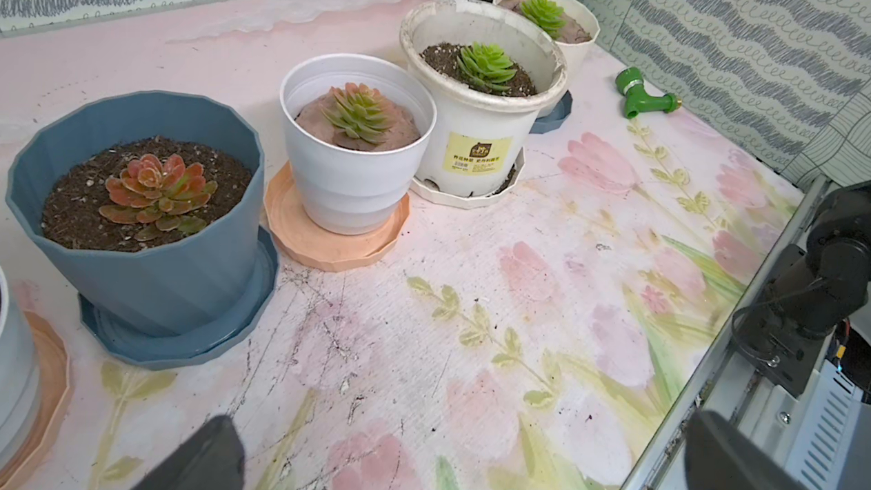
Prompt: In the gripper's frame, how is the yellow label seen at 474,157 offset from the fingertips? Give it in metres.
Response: 0.01 m right / 0.10 m down / 0.35 m forward

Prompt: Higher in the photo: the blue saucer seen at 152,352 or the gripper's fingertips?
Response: The blue saucer seen at 152,352

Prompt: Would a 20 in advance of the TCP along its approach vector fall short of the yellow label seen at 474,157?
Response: No

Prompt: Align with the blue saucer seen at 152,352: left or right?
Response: Left

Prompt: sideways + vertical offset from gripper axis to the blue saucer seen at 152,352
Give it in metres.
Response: 0.22 m left / 0.17 m down

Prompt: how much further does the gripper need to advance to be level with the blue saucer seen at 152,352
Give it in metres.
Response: 0.18 m

